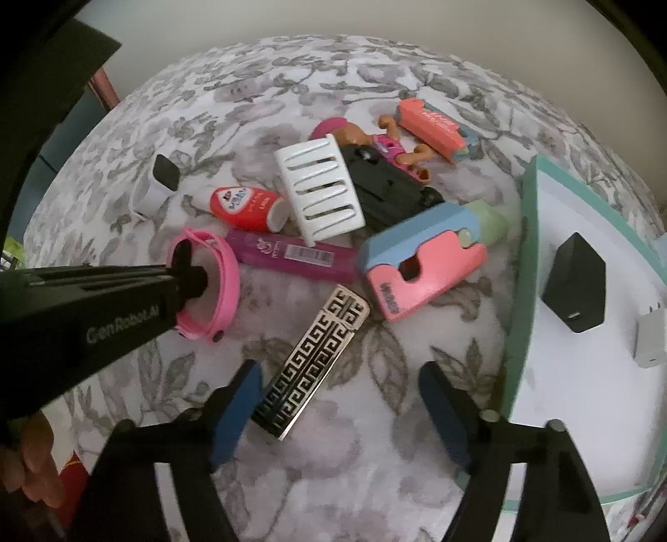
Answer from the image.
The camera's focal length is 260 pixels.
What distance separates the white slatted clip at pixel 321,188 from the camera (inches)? It's 4.4 in away.
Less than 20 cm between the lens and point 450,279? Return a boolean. true
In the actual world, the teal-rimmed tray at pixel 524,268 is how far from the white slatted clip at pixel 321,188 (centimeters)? Just about 12.3 cm.
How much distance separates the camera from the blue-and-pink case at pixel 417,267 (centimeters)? 11.7 cm from the camera.
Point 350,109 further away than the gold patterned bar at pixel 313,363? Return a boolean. true
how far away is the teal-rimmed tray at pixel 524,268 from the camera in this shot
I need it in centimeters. About 12.2 cm.
